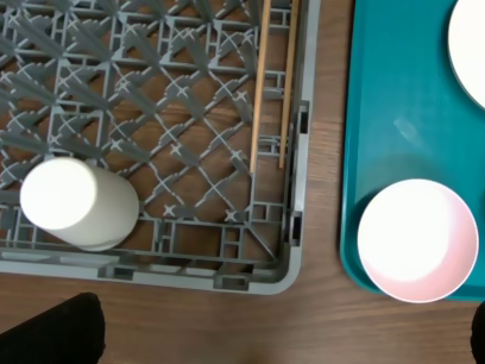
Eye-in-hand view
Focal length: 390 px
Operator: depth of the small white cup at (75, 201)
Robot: ~28.8 centimeters
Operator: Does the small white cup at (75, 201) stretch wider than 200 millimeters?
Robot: no
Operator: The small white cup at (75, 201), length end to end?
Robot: ~9.7 centimeters
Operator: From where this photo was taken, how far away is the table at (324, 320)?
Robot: ~41.4 centimeters
